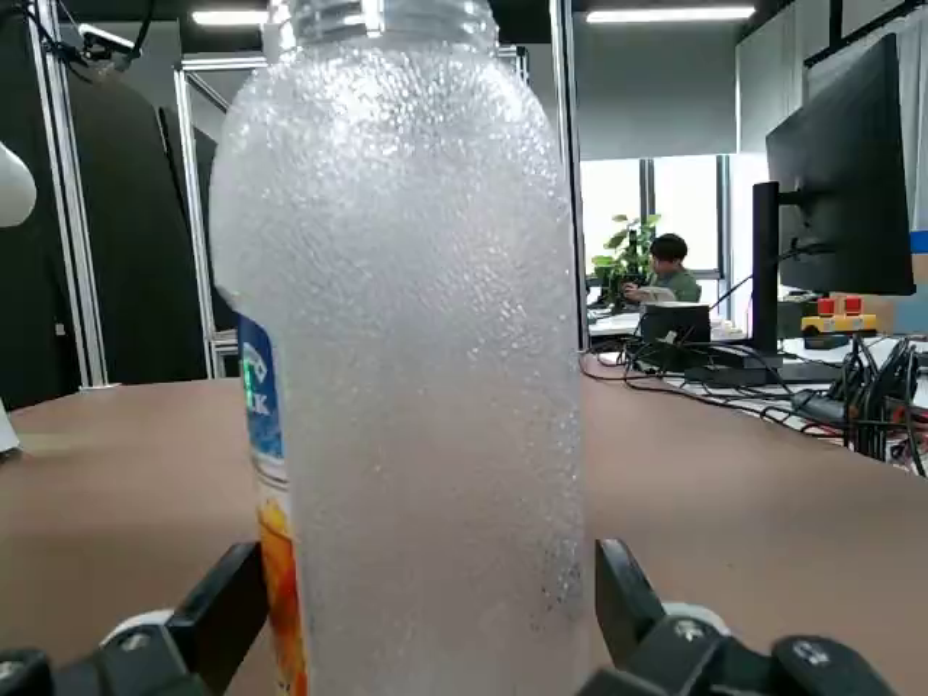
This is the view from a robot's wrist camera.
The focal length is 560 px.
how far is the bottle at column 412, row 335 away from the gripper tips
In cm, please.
~7.4cm
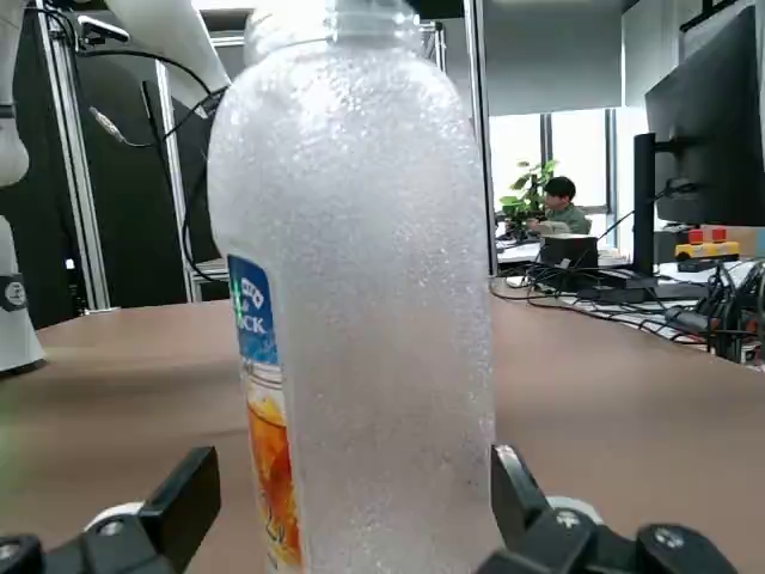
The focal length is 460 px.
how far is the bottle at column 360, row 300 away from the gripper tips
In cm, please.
~6.5cm
